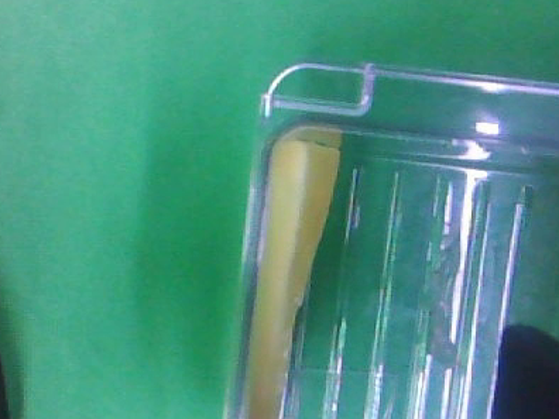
Say the depth of the spot at pixel 419,192. Use mm. A rough figure will do. Leave out the unit. -> 192
How far away does the spot at pixel 322,281 sit from the point where this was shot? Use mm. A rough figure will do. Leave out the unit. -> 192
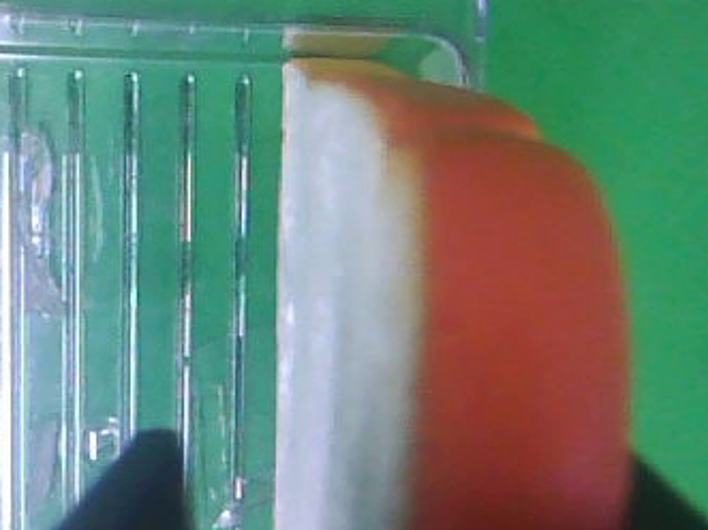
Say the depth of the spot at pixel 257,227. Use mm. A rough figure will do. Leave out the unit. -> 222
How far away does the spot at pixel 159,169 sit from the point where this was shot? Use mm. A rough figure will do. Leave out the unit. -> 218
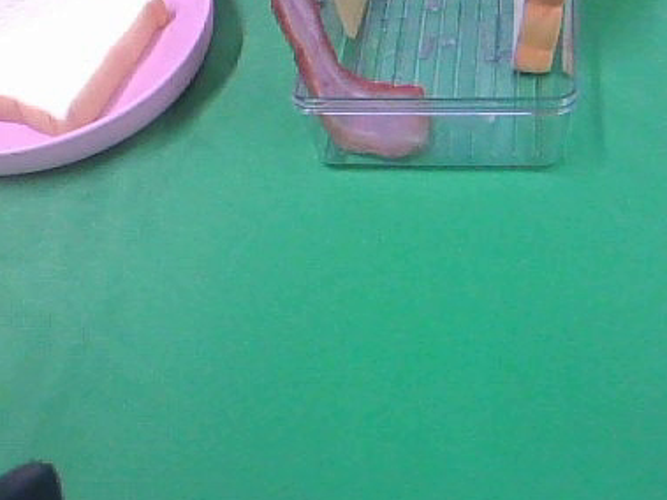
Say the depth of the spot at pixel 171,293. Use mm. A rough figure will do. Leave out the unit. -> 415
How far away does the spot at pixel 273,95 sit from the point where this was shot? Use mm. A rough figure will do. Leave out the unit. -> 486
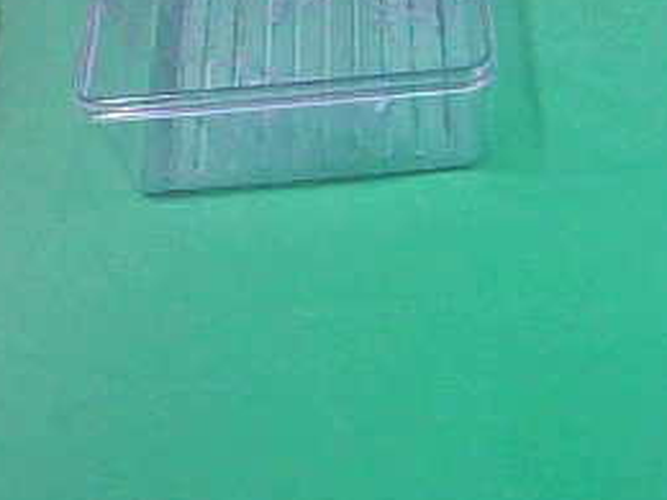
Say the depth of the spot at pixel 388,370. Use mm. A rough figure will do. Leave out the unit. -> 388
How far away does the spot at pixel 511,396 sit from the point where this was shot? Use mm. A rough figure will do. Leave out the unit. -> 376
